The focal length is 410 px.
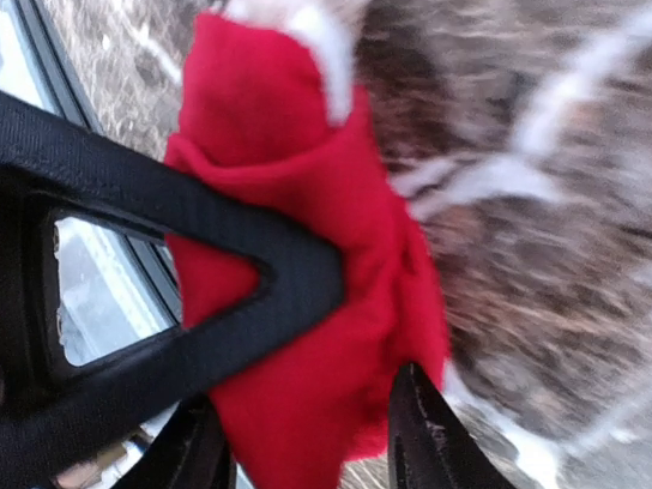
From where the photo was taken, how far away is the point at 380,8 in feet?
0.225

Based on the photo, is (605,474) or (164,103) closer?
(605,474)

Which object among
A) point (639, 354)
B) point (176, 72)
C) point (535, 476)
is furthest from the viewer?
point (176, 72)

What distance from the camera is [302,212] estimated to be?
7.1cm

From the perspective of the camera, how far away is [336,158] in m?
0.069

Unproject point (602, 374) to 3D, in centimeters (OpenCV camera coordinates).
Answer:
(5.5, 2.6, 6.6)

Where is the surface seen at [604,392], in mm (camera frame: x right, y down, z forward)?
(57, 30, 67)

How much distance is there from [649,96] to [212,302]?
0.078 m

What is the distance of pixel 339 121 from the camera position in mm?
74

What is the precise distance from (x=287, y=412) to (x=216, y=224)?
38 mm

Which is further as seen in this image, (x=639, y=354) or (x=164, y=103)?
(x=164, y=103)

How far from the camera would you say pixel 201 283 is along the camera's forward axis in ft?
0.218

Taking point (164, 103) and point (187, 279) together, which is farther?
point (164, 103)

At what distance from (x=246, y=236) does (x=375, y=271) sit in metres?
0.026

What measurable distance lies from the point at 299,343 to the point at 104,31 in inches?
5.89

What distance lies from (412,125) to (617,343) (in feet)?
0.189

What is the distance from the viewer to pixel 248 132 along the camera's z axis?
0.231ft

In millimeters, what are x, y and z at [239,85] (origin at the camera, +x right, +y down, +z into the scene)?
(-16, -29, 70)

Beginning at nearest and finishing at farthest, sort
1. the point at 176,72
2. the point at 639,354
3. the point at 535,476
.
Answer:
the point at 639,354 < the point at 535,476 < the point at 176,72

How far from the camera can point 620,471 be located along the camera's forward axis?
68 mm

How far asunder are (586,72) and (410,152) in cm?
3.7

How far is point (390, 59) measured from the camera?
0.236 ft

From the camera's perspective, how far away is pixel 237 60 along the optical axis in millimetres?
70
